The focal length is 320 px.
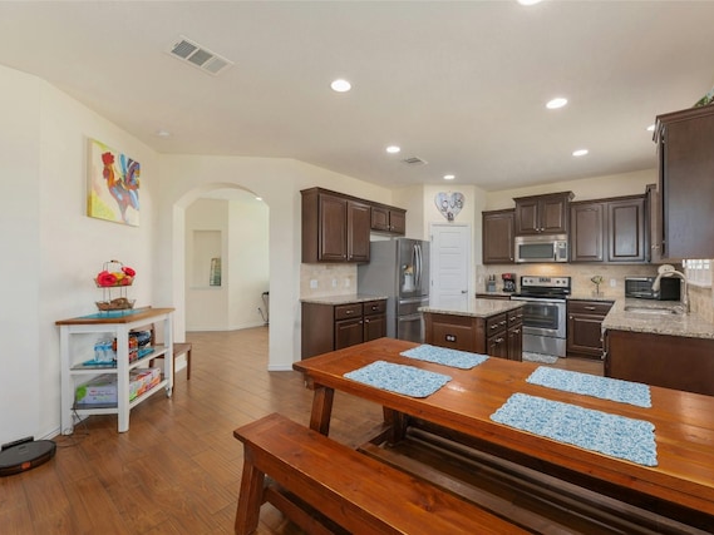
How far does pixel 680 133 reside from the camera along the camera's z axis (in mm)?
1970

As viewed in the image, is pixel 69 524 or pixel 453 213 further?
pixel 453 213

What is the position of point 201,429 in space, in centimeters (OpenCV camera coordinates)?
(-126, 132, 269)

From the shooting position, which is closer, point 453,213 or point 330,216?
point 330,216

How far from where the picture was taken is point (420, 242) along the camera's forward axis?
500 centimetres

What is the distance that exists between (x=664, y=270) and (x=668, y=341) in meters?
1.71

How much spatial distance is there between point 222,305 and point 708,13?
740 cm

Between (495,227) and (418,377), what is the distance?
4764 millimetres

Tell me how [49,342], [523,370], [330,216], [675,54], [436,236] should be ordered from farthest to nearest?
[436,236]
[330,216]
[49,342]
[675,54]
[523,370]

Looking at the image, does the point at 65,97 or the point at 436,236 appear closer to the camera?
the point at 65,97

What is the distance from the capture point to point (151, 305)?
3.98 meters

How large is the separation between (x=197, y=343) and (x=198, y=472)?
3.98m

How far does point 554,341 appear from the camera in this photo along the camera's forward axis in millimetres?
4694

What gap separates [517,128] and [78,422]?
481 cm

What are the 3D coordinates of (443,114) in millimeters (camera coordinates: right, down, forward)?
(810, -1420, 2972)

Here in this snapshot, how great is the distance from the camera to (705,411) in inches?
46.0

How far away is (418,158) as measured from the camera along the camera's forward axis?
13.9 ft

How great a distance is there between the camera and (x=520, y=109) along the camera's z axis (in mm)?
2836

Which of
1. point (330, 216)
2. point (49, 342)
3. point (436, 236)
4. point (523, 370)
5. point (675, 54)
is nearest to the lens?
point (523, 370)

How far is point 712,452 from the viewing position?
3.01ft

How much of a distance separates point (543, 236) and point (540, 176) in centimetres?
96

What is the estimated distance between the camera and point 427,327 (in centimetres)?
334

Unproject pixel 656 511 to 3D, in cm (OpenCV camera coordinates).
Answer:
(141, 115, 146)
